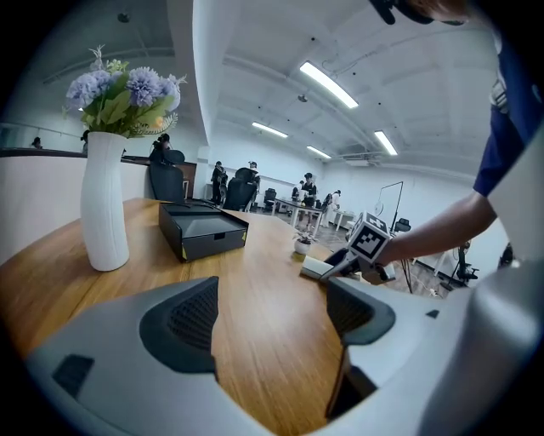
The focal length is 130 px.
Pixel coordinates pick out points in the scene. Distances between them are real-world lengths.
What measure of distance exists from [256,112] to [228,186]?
12.680ft

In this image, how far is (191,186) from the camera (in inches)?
169.10

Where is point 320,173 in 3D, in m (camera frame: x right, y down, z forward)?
(2.328, -2.245, 6.125)

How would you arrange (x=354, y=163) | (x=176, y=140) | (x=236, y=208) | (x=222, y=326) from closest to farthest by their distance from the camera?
1. (x=222, y=326)
2. (x=236, y=208)
3. (x=176, y=140)
4. (x=354, y=163)

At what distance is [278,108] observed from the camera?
127.18 inches

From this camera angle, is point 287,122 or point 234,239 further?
point 287,122

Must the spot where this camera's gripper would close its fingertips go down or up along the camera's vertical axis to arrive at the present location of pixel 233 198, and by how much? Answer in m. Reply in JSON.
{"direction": "up", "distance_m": 0.274}

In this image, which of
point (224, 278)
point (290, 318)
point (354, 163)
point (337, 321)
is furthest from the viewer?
point (354, 163)

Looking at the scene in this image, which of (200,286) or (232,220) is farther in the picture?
(232,220)

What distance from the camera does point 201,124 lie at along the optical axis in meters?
2.339

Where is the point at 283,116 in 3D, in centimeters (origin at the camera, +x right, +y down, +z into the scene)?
(30.8, -332.7, 357.7)

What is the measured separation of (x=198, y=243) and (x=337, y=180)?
20.367 feet

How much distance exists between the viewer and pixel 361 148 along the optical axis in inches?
158.45

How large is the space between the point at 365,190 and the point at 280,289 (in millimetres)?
5516

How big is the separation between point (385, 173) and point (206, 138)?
6.202 metres

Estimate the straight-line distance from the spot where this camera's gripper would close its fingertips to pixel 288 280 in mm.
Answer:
204

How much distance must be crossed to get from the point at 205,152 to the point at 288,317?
17.422 feet

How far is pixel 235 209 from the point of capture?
5.127ft

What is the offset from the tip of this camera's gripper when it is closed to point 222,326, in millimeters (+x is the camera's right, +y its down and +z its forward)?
(-81, 101, 32)

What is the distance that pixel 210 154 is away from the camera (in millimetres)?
4242

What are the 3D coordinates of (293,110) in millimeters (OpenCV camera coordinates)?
(588, -3226, 3185)

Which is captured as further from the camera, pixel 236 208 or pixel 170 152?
pixel 236 208

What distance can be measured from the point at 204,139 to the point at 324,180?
5356 millimetres

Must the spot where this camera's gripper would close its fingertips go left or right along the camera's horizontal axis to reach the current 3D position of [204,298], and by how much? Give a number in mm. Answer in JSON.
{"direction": "left", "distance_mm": 49}

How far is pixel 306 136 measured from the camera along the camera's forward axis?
4.554 metres

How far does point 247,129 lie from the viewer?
4.460 metres

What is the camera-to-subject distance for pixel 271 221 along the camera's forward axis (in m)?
0.828
